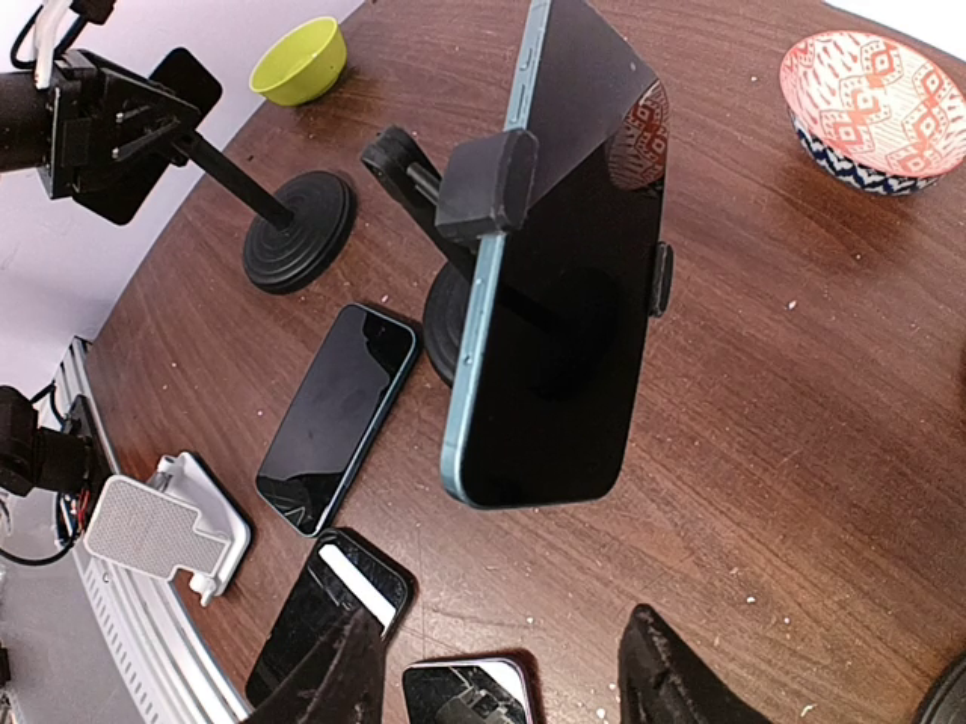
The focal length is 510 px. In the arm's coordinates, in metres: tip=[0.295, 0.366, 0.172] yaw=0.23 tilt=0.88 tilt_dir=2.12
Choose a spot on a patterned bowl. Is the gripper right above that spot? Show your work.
Patterned bowl: pixel (877, 112)
Where the gripper would land: (614, 590)
Gap right in the picture ≈ 0.213 m
Gap up in the picture ≈ 0.247 m
Picture right, in the arm's axes = (cos(yaw), sin(yaw)) = (cos(0.23), sin(0.23)) = (0.974, 0.228)
Picture up, in the arm's axes = (-sin(yaw), cos(yaw)) = (-0.228, 0.974)
Move = gap right × picture right + gap up × picture up = 0.213 × (0.974, 0.228) + 0.247 × (-0.228, 0.974) = (0.151, 0.289) m
New position = tip + move = (0.295, 0.366) + (0.151, 0.289) = (0.446, 0.655) m
Length of the move = √(0.151² + 0.289²) = 0.326 m
Lined up (within 0.02 m)? 0.326 ≥ 0.02, so no
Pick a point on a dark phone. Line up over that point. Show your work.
Dark phone: pixel (359, 368)
Where the gripper would land: (614, 590)
Gap right in the picture ≈ -0.146 m
Gap up in the picture ≈ 0.135 m
Picture right, in the arm's axes = (cos(yaw), sin(yaw)) = (cos(0.23), sin(0.23)) = (0.974, 0.228)
Picture up, in the arm's axes = (-sin(yaw), cos(yaw)) = (-0.228, 0.974)
Move = gap right × picture right + gap up × picture up = -0.146 × (0.974, 0.228) + 0.135 × (-0.228, 0.974) = (-0.173, 0.098) m
New position = tip + move = (0.295, 0.366) + (-0.173, 0.098) = (0.122, 0.464) m
Length of the move = √((-0.173)² + 0.098²) = 0.199 m
Lined up already (within 0.02 m)? 0.199 ≥ 0.02, so no
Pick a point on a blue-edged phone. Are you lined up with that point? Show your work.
Blue-edged phone: pixel (545, 385)
Where the gripper would land: (614, 590)
Gap right in the picture ≈ 0.006 m (measured in the arm's xy plane; from this camera angle, the point appears left of the landing spot)
Gap up in the picture ≈ 0.058 m
Picture right, in the arm's axes = (cos(yaw), sin(yaw)) = (cos(0.23), sin(0.23)) = (0.974, 0.228)
Picture up, in the arm's axes = (-sin(yaw), cos(yaw)) = (-0.228, 0.974)
Move = gap right × picture right + gap up × picture up = 0.006 × (0.974, 0.228) + 0.058 × (-0.228, 0.974) = (-0.007, 0.058) m
New position = tip + move = (0.295, 0.366) + (-0.007, 0.058) = (0.288, 0.424) m
Length of the move = √((-0.007)² + 0.058²) = 0.058 m
Lined up (within 0.02 m)? 0.058 ≥ 0.02, so no
